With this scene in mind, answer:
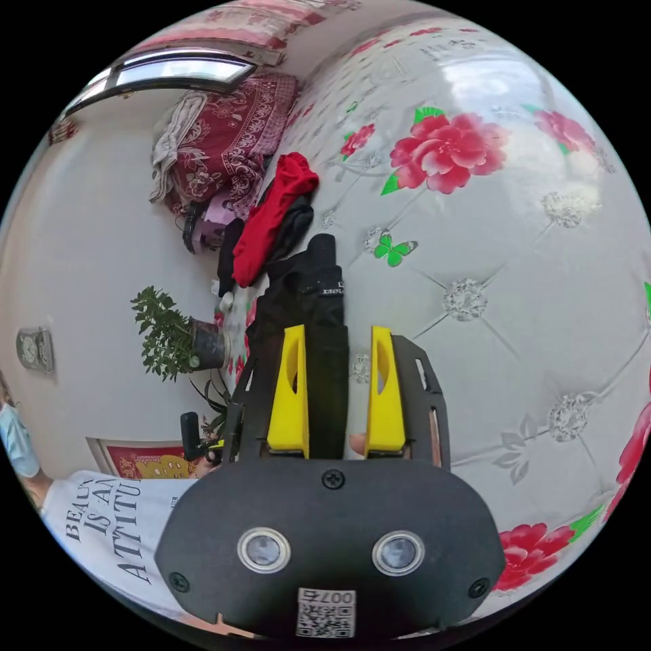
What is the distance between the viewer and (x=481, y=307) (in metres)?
0.112

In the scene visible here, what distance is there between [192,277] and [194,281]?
2.4cm

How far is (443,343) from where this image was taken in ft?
0.440

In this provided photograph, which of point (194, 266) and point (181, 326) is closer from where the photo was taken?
point (181, 326)

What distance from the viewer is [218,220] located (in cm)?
71.2

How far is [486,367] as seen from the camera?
0.105 metres

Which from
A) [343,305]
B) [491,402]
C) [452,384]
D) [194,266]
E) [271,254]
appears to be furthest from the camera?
[194,266]

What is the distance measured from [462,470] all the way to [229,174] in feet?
3.532

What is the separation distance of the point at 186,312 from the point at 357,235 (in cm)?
116.9

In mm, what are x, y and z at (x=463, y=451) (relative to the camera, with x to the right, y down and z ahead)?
(105, 92, 106)

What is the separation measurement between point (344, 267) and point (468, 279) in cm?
14.8

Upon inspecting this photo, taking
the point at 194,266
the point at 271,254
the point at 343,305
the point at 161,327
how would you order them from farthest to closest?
the point at 194,266 > the point at 161,327 > the point at 271,254 > the point at 343,305

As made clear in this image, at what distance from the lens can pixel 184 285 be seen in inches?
37.49

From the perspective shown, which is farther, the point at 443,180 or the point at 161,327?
the point at 161,327

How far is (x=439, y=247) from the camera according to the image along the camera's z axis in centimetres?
13.8

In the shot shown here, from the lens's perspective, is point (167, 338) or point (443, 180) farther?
point (167, 338)

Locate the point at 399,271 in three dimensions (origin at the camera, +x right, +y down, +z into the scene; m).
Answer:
(0.070, -0.058, 0.170)

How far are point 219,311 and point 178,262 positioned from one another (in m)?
0.413

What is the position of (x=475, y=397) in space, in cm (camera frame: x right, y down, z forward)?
(10.8, 4.7, 10.8)

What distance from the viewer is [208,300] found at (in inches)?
41.70

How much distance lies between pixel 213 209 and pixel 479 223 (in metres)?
0.997

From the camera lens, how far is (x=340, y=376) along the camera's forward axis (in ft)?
0.655

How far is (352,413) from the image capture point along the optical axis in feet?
0.655
